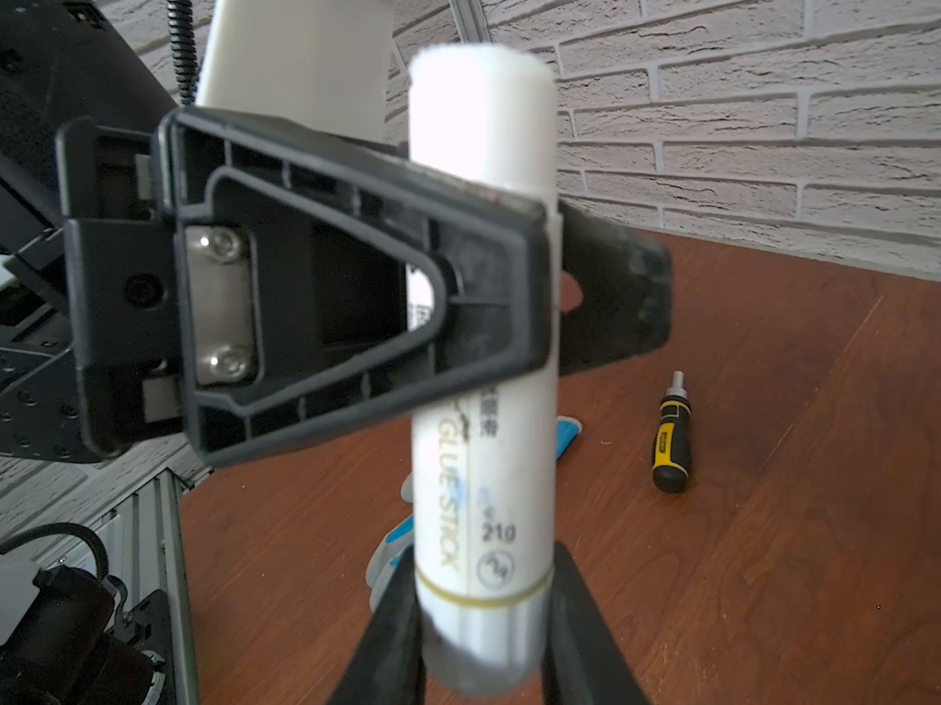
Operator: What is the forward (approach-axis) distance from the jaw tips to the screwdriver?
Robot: 21.9 centimetres
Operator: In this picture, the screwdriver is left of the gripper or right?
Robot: right
